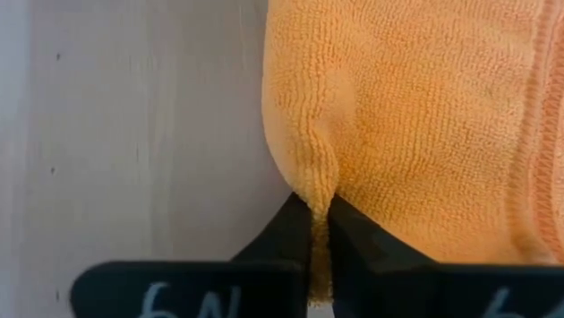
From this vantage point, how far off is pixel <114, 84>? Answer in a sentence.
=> The camera sees pixel <114, 84> at a depth of 11.2cm.
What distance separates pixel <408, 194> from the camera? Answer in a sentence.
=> Pixel <408, 194> appears at a camera distance of 10.7cm.
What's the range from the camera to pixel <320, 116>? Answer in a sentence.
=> In camera coordinates, pixel <320, 116> has a depth of 9.7cm.
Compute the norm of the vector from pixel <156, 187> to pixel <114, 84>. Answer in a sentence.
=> The distance separating pixel <156, 187> and pixel <114, 84> is roughly 4.4cm.
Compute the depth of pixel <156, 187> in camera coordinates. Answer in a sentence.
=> Pixel <156, 187> appears at a camera distance of 10.7cm.
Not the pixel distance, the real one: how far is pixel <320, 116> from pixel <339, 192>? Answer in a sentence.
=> Pixel <320, 116> and pixel <339, 192> sit about 2.8cm from each other.
